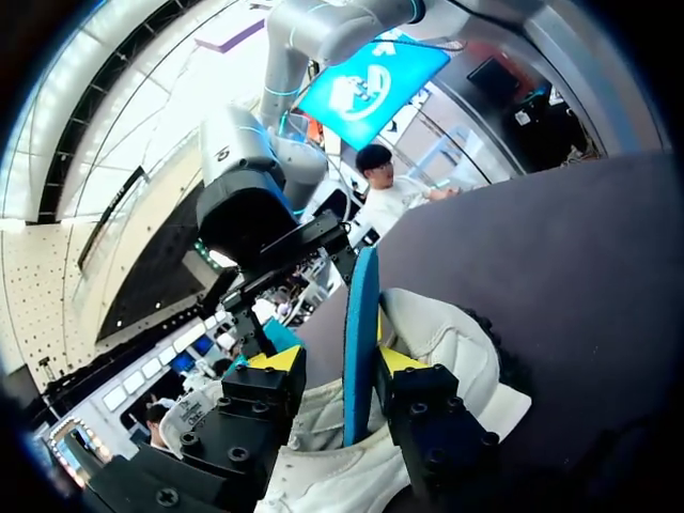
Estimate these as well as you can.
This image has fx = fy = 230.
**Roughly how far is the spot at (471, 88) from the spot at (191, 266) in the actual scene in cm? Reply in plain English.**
About 706.5 cm.

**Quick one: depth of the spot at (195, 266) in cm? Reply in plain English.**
Roughly 559.3 cm.

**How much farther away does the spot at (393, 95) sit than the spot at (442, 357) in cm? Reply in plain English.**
Around 112.1 cm, I think.

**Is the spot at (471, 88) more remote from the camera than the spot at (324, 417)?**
yep

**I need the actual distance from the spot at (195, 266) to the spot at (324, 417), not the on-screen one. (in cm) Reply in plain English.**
Approximately 688.0 cm.

